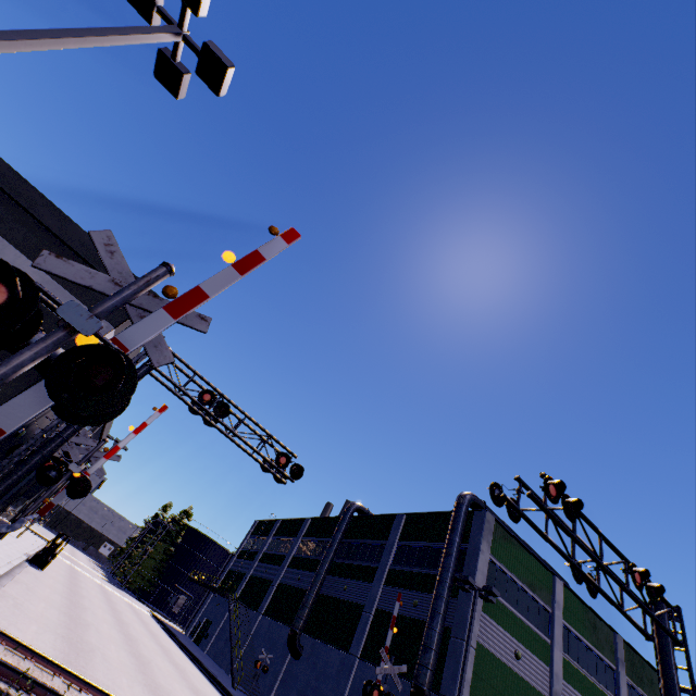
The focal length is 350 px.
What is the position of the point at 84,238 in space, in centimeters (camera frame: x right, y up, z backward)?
(-1156, 479, -1526)

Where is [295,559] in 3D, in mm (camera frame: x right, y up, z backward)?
(-5646, -22641, -37250)

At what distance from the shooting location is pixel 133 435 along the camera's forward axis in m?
14.1

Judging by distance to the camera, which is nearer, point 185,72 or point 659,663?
point 185,72

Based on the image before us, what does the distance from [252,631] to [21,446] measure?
3330cm

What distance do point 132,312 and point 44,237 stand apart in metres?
15.0

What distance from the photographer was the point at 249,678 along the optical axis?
27781 millimetres

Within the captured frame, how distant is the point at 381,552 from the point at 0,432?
30.6 m

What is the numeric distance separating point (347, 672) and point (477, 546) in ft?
38.7

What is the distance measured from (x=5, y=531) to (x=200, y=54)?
14599mm

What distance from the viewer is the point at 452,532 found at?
22.6 metres

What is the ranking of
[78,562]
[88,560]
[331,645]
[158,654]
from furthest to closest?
[88,560], [78,562], [331,645], [158,654]

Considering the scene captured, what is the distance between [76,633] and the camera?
14664 millimetres

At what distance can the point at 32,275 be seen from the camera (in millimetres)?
13836

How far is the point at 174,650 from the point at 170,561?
40.4 metres

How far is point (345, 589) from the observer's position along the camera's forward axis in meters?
28.3

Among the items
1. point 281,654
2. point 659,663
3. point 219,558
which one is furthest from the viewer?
point 219,558

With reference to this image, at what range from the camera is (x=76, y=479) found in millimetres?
12469

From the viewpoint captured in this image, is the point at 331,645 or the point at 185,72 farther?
the point at 331,645

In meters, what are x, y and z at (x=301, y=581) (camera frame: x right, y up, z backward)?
(-4.46, -22.50, -33.56)

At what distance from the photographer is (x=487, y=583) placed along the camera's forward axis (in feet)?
70.7

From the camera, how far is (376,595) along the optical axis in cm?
2523

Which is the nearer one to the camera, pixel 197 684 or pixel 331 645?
pixel 197 684
